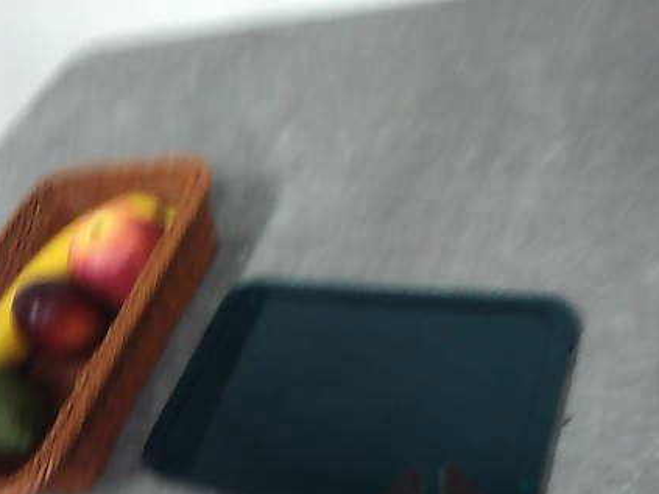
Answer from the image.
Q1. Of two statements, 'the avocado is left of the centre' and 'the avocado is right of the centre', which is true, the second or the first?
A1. the first

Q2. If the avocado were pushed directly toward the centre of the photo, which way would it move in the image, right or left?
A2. right

